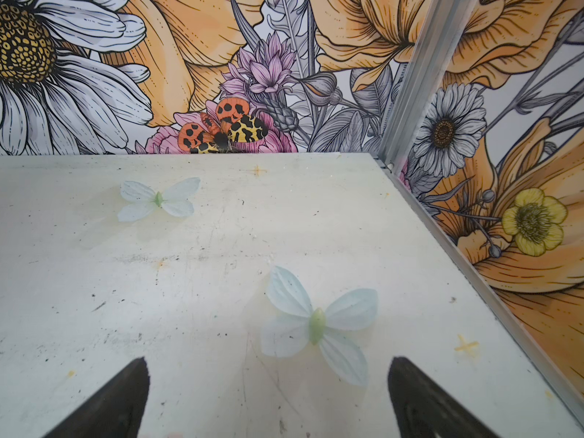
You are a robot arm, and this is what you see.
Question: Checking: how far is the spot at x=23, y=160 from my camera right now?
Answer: Its depth is about 0.34 metres.

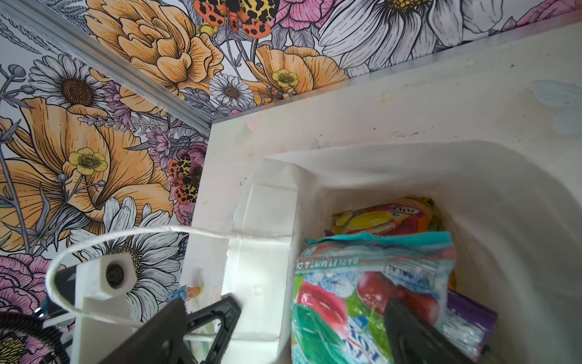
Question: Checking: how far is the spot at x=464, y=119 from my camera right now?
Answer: Its depth is about 0.32 metres.

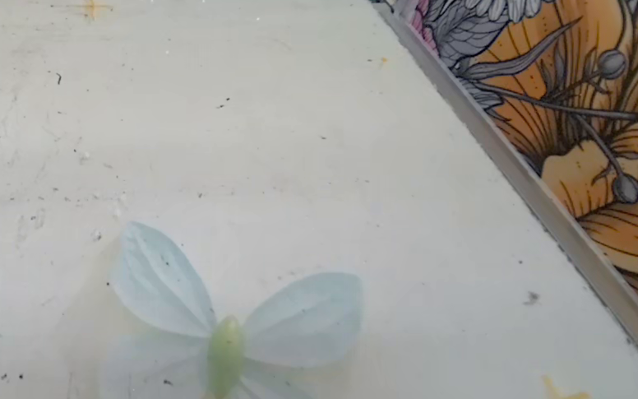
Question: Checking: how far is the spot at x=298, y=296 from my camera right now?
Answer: Its depth is about 0.24 metres.

